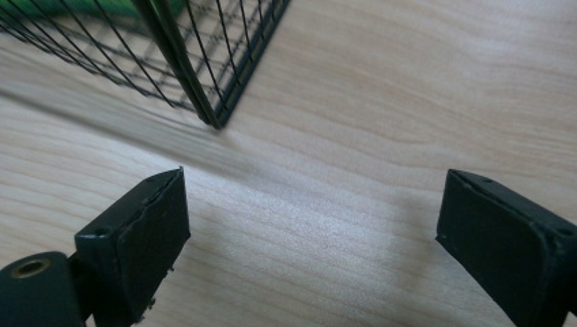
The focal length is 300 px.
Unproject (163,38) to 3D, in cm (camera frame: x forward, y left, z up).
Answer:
(7.0, 3.0, 3.0)

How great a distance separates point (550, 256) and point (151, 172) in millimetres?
120

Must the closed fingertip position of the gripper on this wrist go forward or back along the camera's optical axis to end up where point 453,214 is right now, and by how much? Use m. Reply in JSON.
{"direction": "back", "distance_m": 0.030}

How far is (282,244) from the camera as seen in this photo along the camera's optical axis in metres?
0.105

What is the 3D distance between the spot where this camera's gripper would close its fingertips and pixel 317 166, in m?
0.006

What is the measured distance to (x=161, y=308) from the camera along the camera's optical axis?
0.099m

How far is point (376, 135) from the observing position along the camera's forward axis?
119 millimetres

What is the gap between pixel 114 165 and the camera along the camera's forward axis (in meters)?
0.116

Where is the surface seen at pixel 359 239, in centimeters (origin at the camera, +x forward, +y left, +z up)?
(10.6, -2.6, -2.7)

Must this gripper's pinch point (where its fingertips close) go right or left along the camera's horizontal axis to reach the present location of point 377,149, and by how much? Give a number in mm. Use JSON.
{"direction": "right", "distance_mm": 27}

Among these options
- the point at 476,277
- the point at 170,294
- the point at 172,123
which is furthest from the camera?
the point at 172,123

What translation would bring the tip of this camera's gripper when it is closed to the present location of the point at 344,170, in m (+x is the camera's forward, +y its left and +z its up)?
(0.002, -0.013, 0.004)

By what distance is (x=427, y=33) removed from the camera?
0.137 meters

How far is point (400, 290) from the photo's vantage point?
0.100 metres

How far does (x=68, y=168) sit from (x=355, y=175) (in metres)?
0.113

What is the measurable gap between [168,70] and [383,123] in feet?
0.313

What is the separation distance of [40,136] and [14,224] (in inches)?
1.40

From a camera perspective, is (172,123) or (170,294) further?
(172,123)

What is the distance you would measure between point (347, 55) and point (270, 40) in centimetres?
3.6

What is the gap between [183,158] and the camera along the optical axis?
0.117 m

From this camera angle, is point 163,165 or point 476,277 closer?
point 476,277

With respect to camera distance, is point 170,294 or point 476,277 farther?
point 170,294

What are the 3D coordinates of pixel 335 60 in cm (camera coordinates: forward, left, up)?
(13.2, -2.1, 4.6)

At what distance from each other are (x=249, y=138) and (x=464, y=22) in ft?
0.378

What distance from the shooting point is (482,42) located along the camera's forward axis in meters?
0.134

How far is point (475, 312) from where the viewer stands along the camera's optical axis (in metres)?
0.097

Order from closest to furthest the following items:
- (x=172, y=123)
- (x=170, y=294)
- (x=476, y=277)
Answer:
(x=476, y=277), (x=170, y=294), (x=172, y=123)
